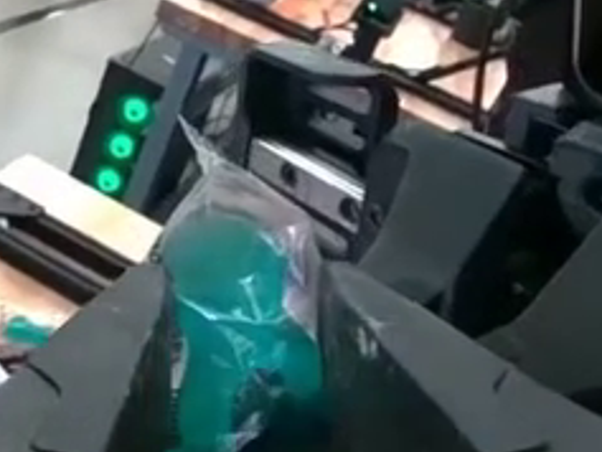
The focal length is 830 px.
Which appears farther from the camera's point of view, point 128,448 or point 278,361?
point 278,361

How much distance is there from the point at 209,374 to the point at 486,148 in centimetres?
7.0

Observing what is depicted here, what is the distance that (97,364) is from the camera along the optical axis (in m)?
0.074

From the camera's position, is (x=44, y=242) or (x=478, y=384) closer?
(x=478, y=384)

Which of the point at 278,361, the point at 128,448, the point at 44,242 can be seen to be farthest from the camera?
the point at 44,242

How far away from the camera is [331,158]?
19.7 centimetres

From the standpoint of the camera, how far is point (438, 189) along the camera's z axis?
0.476ft

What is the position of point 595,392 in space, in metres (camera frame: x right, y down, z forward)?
(0.038, 0.022, 0.117)

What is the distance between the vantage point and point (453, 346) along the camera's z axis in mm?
84

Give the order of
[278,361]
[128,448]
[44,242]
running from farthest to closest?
[44,242]
[278,361]
[128,448]

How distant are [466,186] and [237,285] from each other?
5.3 centimetres

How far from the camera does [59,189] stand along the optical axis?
0.845m

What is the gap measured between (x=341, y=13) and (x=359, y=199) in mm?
1864

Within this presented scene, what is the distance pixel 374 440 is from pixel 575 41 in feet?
0.335

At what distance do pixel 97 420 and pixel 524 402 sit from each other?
3.5 cm

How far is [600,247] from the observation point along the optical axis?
0.129 m

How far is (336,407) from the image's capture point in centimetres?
9.8

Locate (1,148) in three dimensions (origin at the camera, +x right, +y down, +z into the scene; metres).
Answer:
(-0.996, -0.255, 2.613)

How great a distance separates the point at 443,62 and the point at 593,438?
6.636 feet

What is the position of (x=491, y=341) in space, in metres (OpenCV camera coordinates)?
(0.027, 0.016, 0.125)

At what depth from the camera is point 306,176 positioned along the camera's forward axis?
0.618ft

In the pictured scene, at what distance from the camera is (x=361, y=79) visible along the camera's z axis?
184 millimetres
